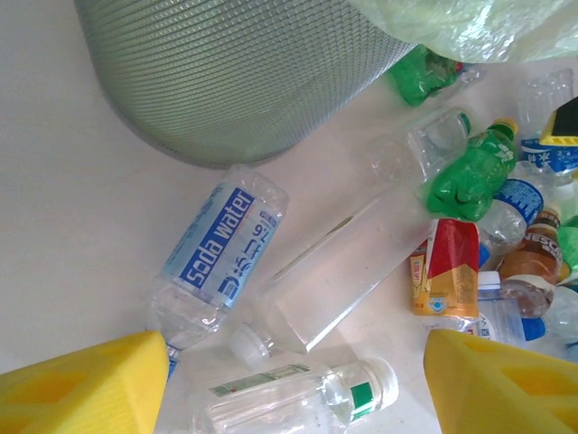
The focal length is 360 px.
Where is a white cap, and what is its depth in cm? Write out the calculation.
Location: (247, 347)
Opposite edges: (234, 333), (263, 362)
Apparent span = sqrt((263 - 234)^2 + (362 - 333)^2) = 41 px
Physical span: about 3.0 cm
Depth = focal length * physical span / apparent span = 360 * 3.0 / 41 = 26.3 cm
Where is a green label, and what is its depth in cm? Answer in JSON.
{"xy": [246, 383], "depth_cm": 25.3}
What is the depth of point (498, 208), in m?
0.37
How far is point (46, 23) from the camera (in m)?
0.29
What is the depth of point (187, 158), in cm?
30.6
